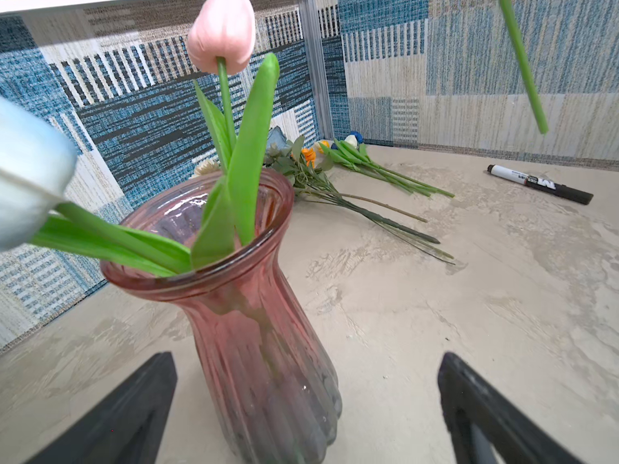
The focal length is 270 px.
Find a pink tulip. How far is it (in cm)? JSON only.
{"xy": [222, 36], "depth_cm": 14.3}
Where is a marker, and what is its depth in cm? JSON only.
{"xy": [529, 180], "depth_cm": 44.9}
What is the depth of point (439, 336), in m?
0.289
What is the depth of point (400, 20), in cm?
59.2
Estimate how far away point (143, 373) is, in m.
0.082
